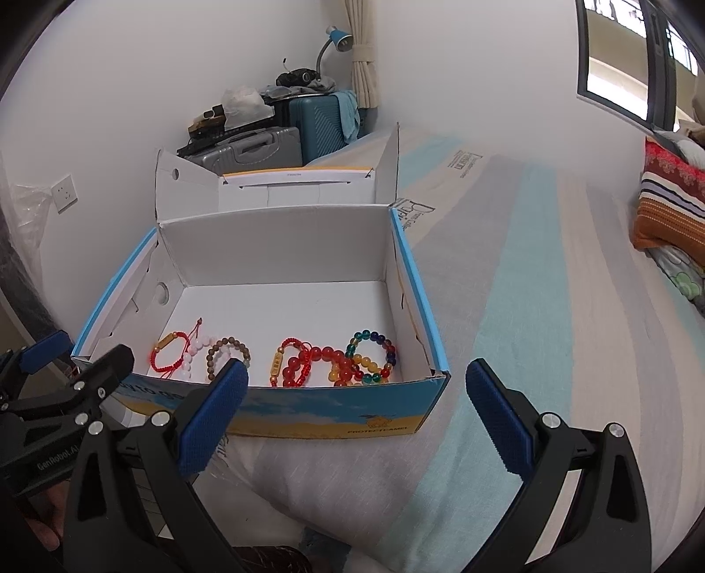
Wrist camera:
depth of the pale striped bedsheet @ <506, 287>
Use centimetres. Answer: Roughly 39.0 centimetres.
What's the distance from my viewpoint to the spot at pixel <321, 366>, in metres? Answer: Roughly 0.287 metres.
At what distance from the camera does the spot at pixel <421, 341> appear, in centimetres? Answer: Roughly 19.9 centimetres.
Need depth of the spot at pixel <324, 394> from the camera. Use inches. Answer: Roughly 6.2 inches.
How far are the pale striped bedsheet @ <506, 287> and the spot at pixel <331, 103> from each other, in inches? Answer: Roughly 40.7 inches.
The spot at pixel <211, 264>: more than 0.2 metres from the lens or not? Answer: Yes.
